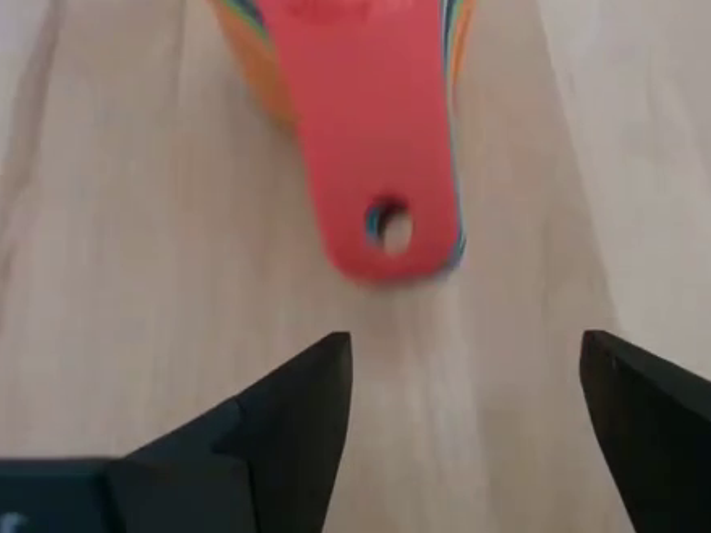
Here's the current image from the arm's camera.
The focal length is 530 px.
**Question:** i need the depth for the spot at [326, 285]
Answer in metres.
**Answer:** 0.165 metres

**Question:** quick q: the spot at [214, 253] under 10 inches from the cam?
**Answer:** yes

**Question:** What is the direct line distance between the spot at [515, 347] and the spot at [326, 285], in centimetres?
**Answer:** 6.1 centimetres

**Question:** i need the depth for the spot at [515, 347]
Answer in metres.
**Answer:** 0.155 metres

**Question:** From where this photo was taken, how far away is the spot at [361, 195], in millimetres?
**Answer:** 108 millimetres

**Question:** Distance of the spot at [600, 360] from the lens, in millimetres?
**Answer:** 91 millimetres

